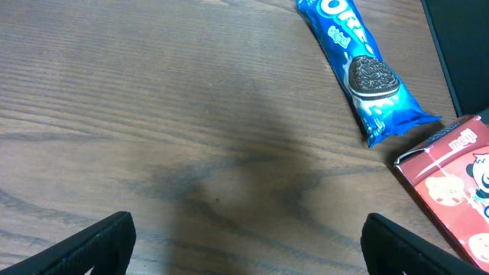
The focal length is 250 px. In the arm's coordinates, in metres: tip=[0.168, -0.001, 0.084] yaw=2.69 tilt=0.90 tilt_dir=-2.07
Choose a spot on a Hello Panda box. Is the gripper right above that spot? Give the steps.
Hello Panda box: at (444, 167)
Going straight down, the gripper lands at: (236, 239)
Offset right in the image ≈ 0.146 m
Offset up in the image ≈ 0.047 m
Image right, in the arm's axes = (cos(yaw), sin(yaw)) = (cos(2.69), sin(2.69)) = (-0.900, 0.436)
Image up, in the arm's axes = (-sin(yaw), cos(yaw)) = (-0.436, -0.900)
Move = offset right × image right + offset up × image up = 0.146 × (-0.900, 0.436) + 0.047 × (-0.436, -0.900) = (-0.152, 0.021) m
New position = tip + move = (0.168, -0.001) + (-0.152, 0.021) = (0.016, 0.020) m
Length of the move = √((-0.152)² + 0.021²) = 0.153 m
Lined up (within 0.02 m)? 0.153 ≥ 0.02, so no
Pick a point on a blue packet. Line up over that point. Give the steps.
Blue packet: at (390, 111)
Going straight down, the gripper lands at: (236, 239)
Offset right in the image ≈ 0.120 m
Offset up in the image ≈ 0.094 m
Image right, in the arm's axes = (cos(yaw), sin(yaw)) = (cos(2.69), sin(2.69)) = (-0.900, 0.436)
Image up, in the arm's axes = (-sin(yaw), cos(yaw)) = (-0.436, -0.900)
Move = offset right × image right + offset up × image up = 0.120 × (-0.900, 0.436) + 0.094 × (-0.436, -0.900) = (-0.149, -0.032) m
New position = tip + move = (0.168, -0.001) + (-0.149, -0.032) = (0.019, -0.033) m
Length of the move = √((-0.149)² + (-0.032)²) = 0.152 m
Already lined up (within 0.02 m)? 0.152 ≥ 0.02, so no
